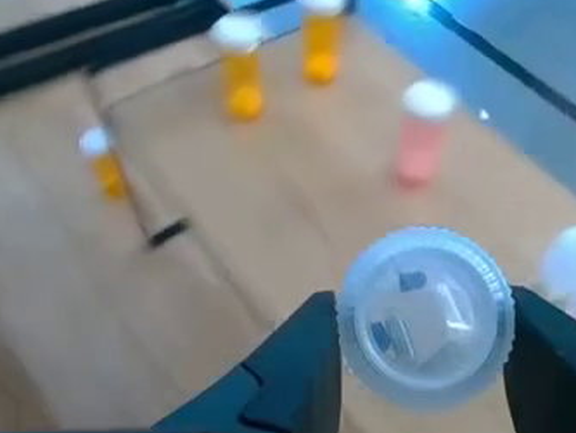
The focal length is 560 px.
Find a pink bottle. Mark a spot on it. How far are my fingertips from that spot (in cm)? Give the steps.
Where the fingertips would meet: at (424, 312), depth ≈ 10.9 cm
Pink bottle: at (429, 96), depth ≈ 29.5 cm
Forward = object depth - fingertip depth = 29.5 - 10.9 = 18.6 cm
Right of the fingertips ≈ 2.1 cm
Down from the fingertips ≈ -8.2 cm
Straight-line distance = √(forward² + right² + down²) = √(18.6² + 2.1² + (-8.2)²) = 20.4 cm
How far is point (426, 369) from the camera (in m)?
0.096
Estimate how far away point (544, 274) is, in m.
0.255
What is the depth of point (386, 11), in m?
2.090
